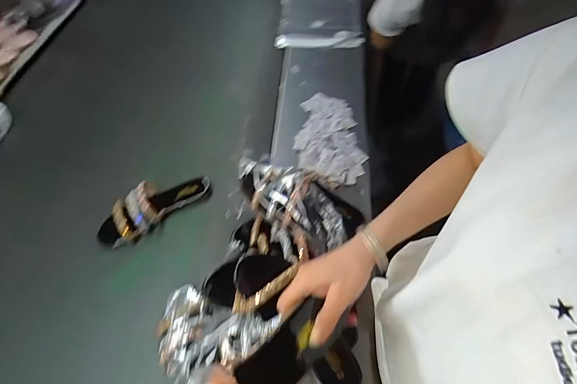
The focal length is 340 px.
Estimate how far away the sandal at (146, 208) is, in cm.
76.2
